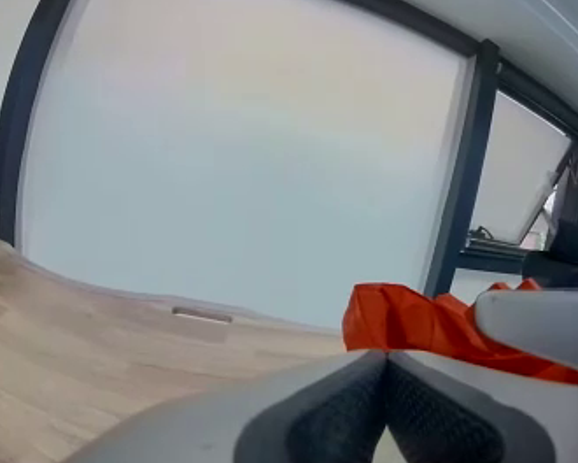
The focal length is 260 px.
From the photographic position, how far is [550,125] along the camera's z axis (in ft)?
2.848

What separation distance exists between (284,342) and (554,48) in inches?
50.97

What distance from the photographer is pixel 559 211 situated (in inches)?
38.37

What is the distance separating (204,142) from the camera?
2.711 feet

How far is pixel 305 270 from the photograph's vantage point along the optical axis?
90.8 centimetres

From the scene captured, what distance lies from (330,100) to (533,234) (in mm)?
1420

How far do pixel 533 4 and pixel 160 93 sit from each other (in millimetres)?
1246

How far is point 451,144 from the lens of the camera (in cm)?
83.9

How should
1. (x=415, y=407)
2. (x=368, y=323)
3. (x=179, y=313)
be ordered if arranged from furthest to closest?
(x=179, y=313), (x=368, y=323), (x=415, y=407)

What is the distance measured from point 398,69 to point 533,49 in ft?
1.879

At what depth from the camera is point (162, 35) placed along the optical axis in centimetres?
76.2

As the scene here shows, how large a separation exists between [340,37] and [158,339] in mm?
971

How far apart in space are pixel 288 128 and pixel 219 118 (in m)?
0.216

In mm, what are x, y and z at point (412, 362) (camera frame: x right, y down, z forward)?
(45, 52, 90)

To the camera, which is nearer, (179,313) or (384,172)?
(179,313)

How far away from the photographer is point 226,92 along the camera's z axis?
2.628 feet

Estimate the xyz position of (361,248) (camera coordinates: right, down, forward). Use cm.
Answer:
(25.0, 6.1, 90.2)

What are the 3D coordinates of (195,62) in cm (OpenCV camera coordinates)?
(-33.0, -52.4, 78.2)

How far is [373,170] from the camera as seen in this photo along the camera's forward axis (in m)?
0.856

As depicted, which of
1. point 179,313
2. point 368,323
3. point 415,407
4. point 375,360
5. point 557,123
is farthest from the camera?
point 557,123

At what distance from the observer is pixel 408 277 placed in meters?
0.930

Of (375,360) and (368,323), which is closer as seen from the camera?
(375,360)

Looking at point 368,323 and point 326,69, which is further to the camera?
point 326,69
